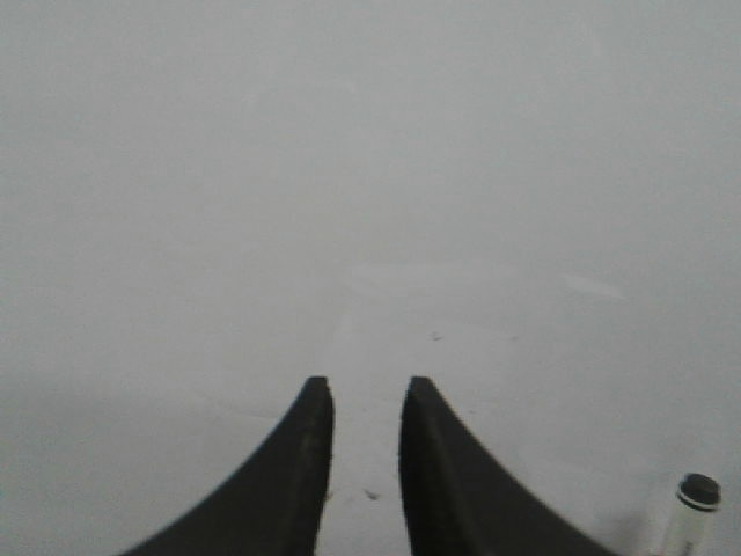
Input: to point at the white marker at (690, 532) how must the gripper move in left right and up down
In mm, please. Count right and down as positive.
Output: [136, 123]
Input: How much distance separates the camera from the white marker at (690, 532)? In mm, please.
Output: 243
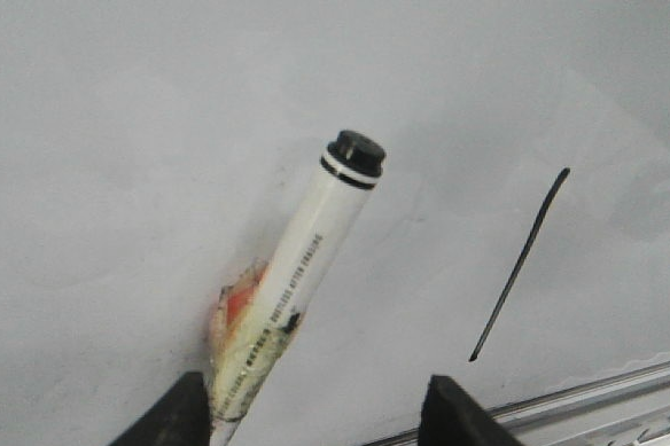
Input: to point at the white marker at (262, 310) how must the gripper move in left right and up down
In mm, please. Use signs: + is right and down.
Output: [-15, -2]
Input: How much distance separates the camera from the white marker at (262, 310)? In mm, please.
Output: 155
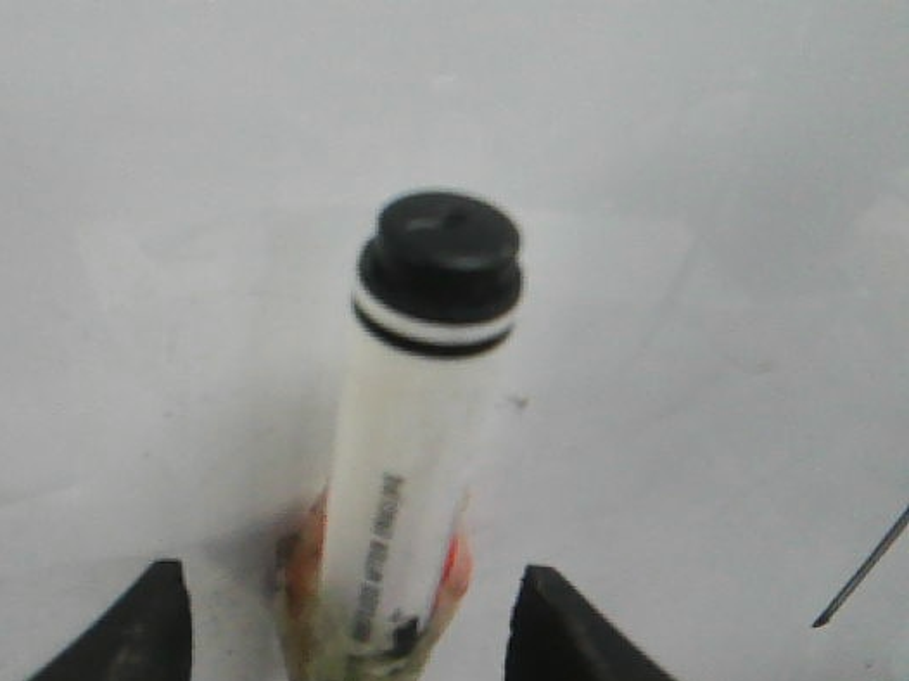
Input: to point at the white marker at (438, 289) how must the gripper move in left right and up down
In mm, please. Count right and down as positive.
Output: [7, -53]
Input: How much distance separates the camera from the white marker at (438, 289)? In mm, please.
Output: 75
